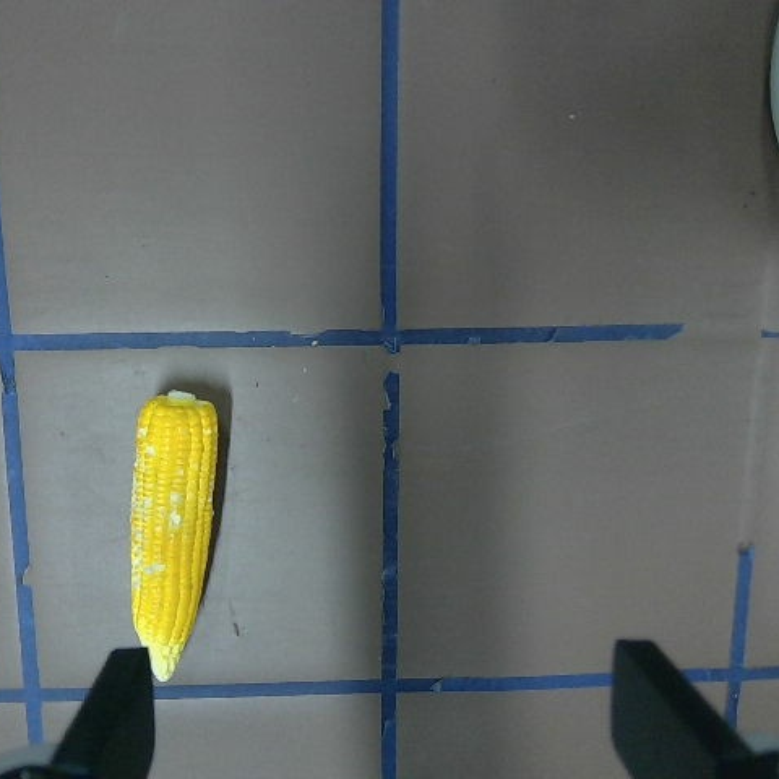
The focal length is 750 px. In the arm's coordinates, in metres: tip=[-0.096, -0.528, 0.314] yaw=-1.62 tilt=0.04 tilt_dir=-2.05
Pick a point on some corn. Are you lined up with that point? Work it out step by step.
Corn: pixel (174, 471)
Spot straight below the gripper: (322, 417)
Error right in the picture ≈ -0.087 m
Error up in the picture ≈ -0.021 m
Picture right, in the arm's axes = (cos(yaw), sin(yaw)) = (cos(-1.62), sin(-1.62)) = (-0.049, -0.999)
Picture up, in the arm's axes = (-sin(yaw), cos(yaw)) = (0.999, -0.049)
Move = error right × picture right + error up × picture up = -0.087 × (-0.049, -0.999) + (-0.021) × (0.999, -0.049) = (-0.017, 0.088) m
Target = tip + move = (-0.096, -0.528) + (-0.017, 0.088) = (-0.113, -0.440) m
Length of the move = √((-0.017)² + 0.088²) = 0.090 m
Lined up (within 0.02 m)? 0.090 ≥ 0.02, so no
